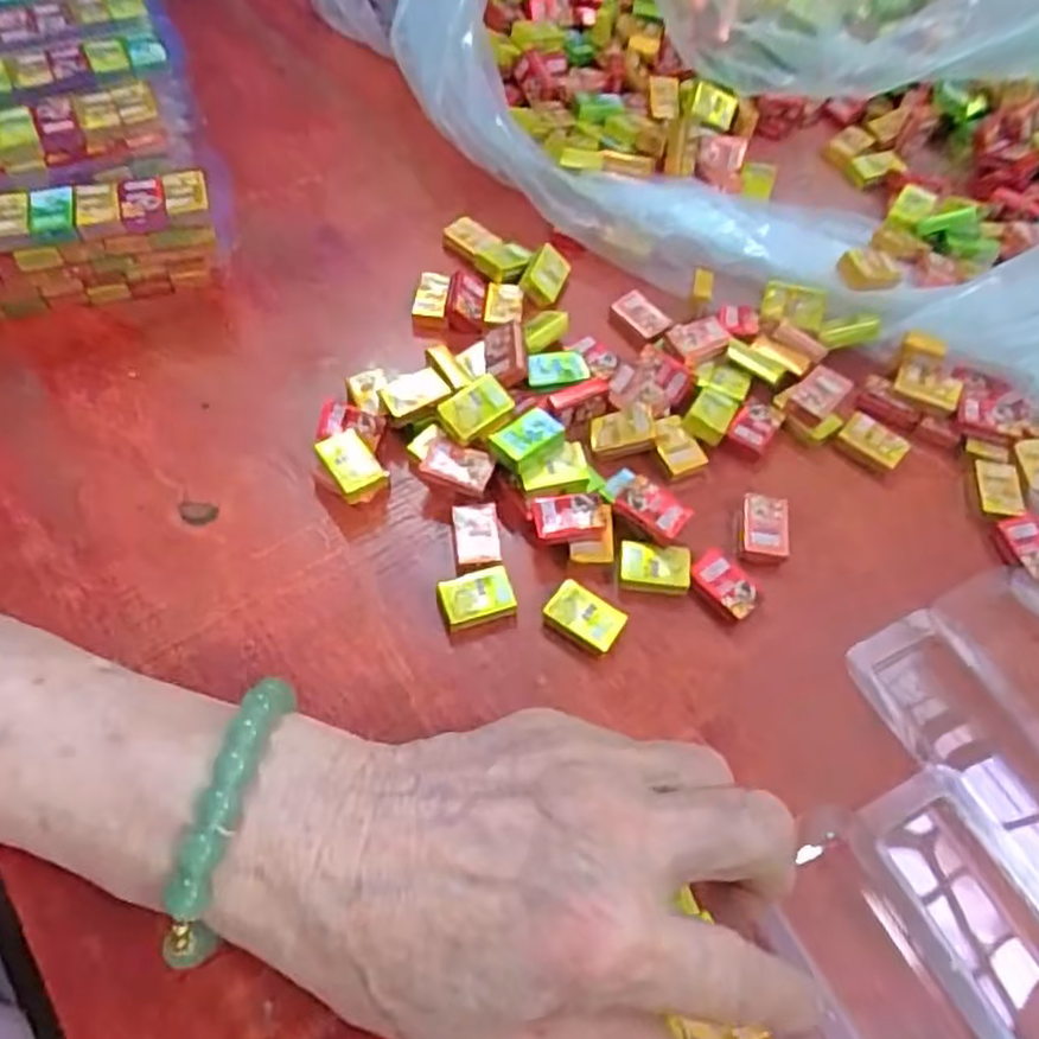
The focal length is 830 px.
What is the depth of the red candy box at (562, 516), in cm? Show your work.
Edge pixels: (531, 520), (604, 521)
Real size: about 2.7 cm
Size in pixels = sqrt((604 - 531)^2 + (521 - 520)^2) = 73 px
Distance from the camera = focal length * real size / size in pixels = 830 * 2.7 / 73 = 30.7 cm
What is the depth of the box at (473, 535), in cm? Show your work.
Edge pixels: (476, 504), (476, 567)
Real size: about 2.3 cm
Size in pixels = 567 - 504 = 63 px
Distance from the camera = focal length * real size / size in pixels = 830 * 2.3 / 63 = 30.3 cm
